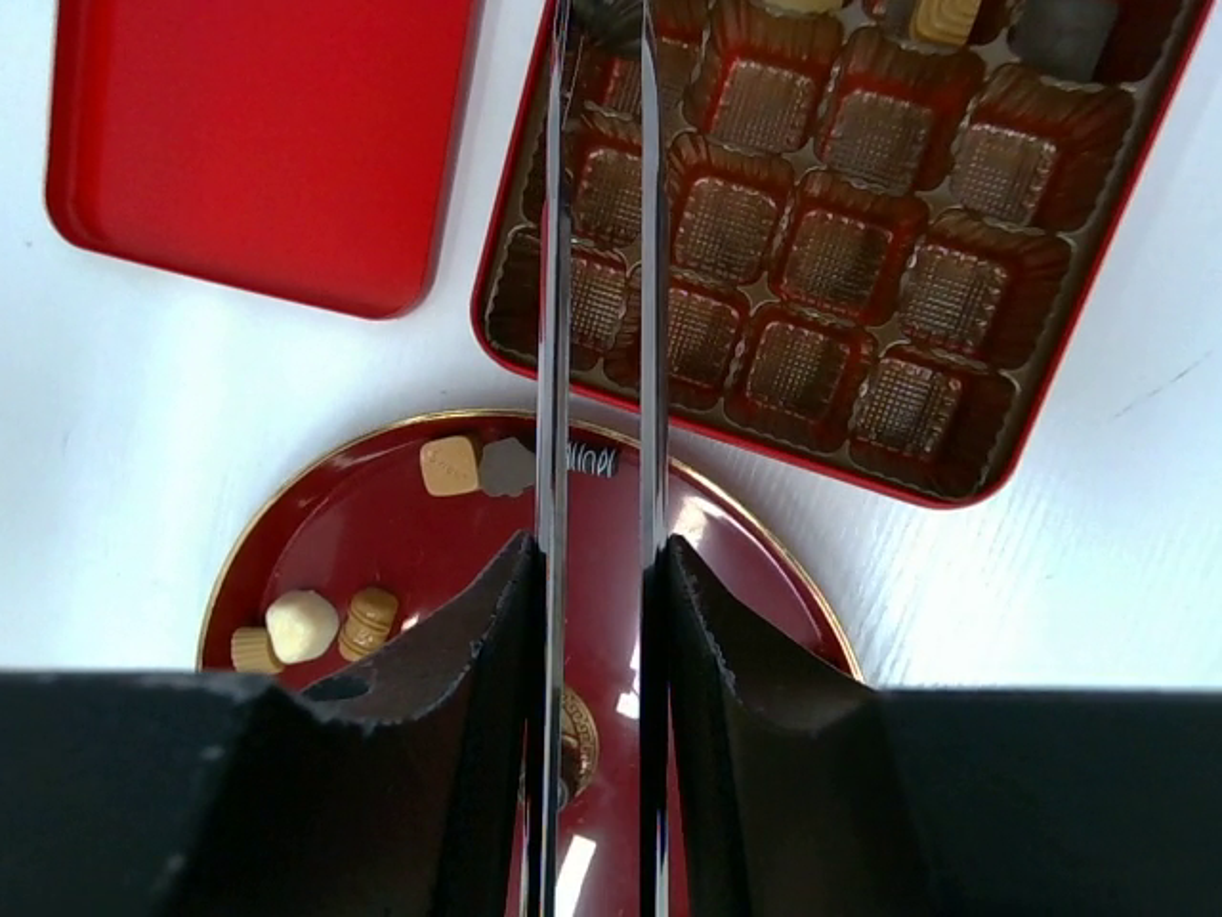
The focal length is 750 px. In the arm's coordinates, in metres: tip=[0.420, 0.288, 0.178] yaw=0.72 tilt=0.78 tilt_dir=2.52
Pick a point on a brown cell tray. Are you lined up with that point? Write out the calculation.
Brown cell tray: at (821, 211)
Spot straight below the gripper: (682, 465)
Gap right in the picture ≈ 0.048 m
Gap up in the picture ≈ 0.094 m
Picture right, in the arm's axes = (cos(yaw), sin(yaw)) = (cos(0.72), sin(0.72)) = (0.752, 0.659)
Picture up, in the arm's axes = (-sin(yaw), cos(yaw)) = (-0.659, 0.752)
Move = gap right * picture right + gap up * picture up = 0.048 * (0.752, 0.659) + 0.094 * (-0.659, 0.752) = (-0.026, 0.102) m
New position = tip + move = (0.420, 0.288) + (-0.026, 0.102) = (0.394, 0.390) m
Length of the move = sqrt((-0.026)^2 + 0.102^2) = 0.105 m
Lined up (within 0.02 m)? 0.105 >= 0.02, so no
